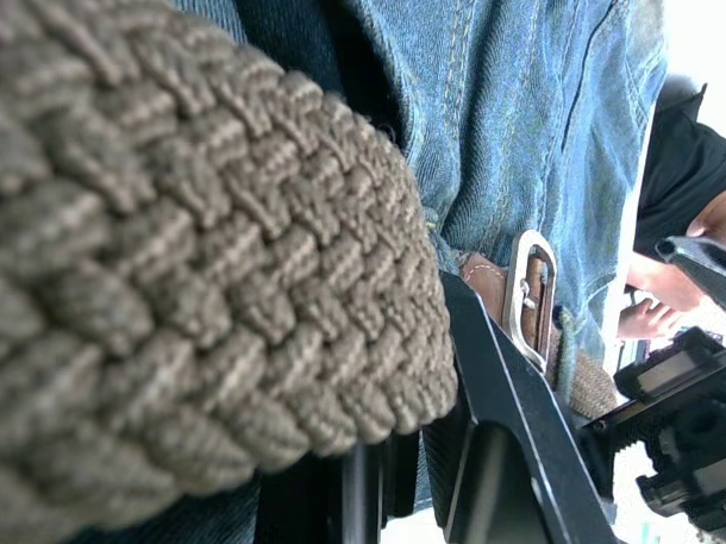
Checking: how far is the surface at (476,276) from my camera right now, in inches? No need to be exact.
5
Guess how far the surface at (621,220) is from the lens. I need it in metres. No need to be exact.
0.39
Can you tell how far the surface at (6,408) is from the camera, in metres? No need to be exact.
0.04
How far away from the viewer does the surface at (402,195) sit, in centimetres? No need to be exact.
7
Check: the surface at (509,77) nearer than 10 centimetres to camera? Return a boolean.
false
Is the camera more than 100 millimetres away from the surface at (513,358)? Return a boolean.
false
